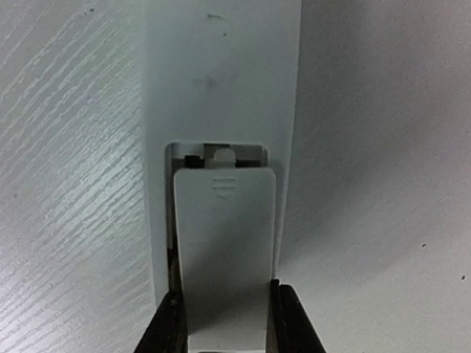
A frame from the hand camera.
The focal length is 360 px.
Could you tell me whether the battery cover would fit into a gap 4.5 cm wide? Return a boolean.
true
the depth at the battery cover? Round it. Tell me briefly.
The camera is separated from the battery cover by 9 cm.
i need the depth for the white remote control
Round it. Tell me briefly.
The distance from the camera to the white remote control is 7 cm.
